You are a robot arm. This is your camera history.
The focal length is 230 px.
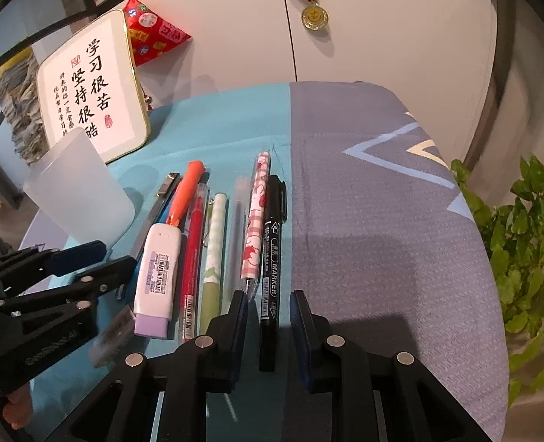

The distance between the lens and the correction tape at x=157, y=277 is 0.127 metres.
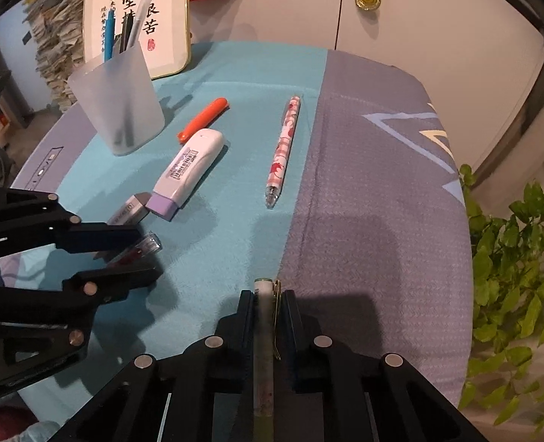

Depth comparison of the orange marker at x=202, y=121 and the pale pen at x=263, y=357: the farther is the orange marker.
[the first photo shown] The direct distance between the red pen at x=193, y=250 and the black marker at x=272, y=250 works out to 0.053 metres.
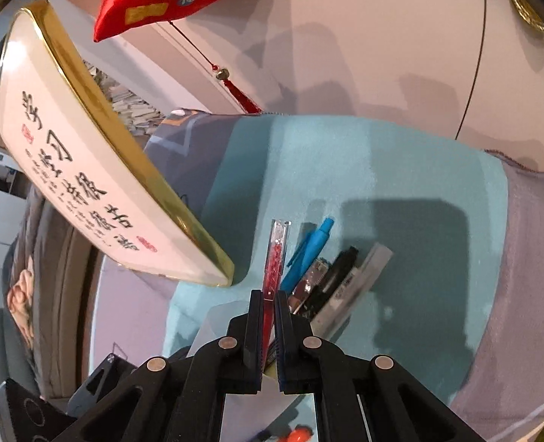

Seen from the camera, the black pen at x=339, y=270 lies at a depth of 0.144 metres.
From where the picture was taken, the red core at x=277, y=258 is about 0.136 metres away.
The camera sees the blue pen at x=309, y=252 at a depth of 0.155 metres.
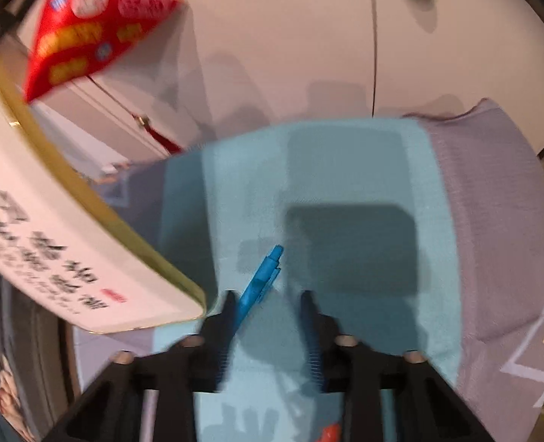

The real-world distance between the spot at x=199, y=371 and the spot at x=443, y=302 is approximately 0.157 metres.
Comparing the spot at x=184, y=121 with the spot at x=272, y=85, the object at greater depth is the spot at x=184, y=121.
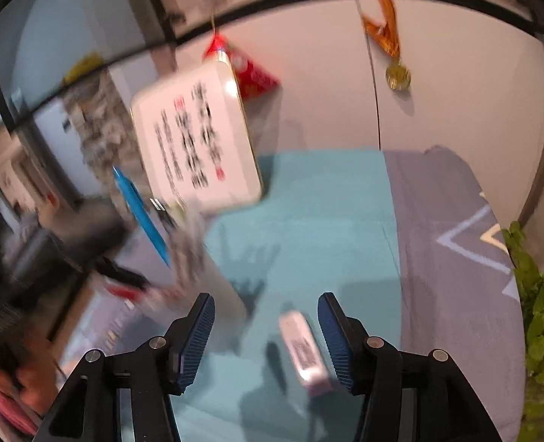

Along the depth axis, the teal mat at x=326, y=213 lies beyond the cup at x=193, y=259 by 0.135 metres.
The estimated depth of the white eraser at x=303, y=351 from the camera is 0.163 metres.
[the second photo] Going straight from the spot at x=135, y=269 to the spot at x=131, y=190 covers 0.081 metres.
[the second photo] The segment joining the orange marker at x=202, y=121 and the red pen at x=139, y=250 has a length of 0.125 metres.
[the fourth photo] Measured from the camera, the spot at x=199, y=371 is 0.067 metres away.
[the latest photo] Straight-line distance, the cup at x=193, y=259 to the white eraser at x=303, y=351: 0.111 metres.
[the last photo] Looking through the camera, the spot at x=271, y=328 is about 0.202 metres away.
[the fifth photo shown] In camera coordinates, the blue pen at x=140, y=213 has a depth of 0.172 metres.
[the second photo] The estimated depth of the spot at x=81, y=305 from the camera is 0.074 metres.
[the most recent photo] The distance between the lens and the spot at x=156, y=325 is 0.234 metres.
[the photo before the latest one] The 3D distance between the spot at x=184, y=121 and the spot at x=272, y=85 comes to 0.208 metres.
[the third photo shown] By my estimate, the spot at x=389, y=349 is 0.121 metres from the camera.
